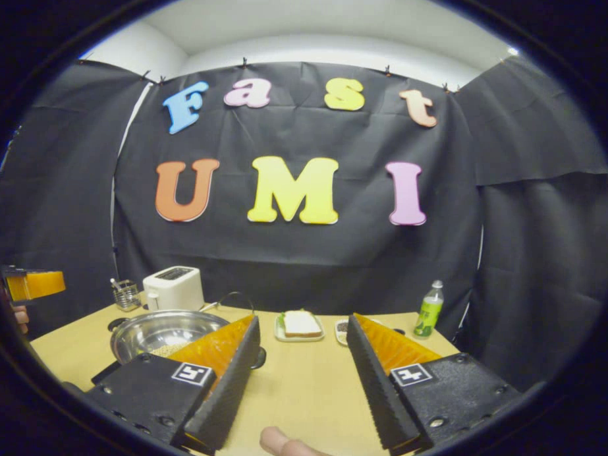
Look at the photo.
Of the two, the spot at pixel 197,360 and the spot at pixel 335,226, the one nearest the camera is the spot at pixel 197,360.
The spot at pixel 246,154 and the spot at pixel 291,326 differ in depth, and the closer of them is the spot at pixel 291,326.
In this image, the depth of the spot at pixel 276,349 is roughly 19.1 inches.
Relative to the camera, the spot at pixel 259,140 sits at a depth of 34.1 inches.
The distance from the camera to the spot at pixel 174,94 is 31.2 inches.
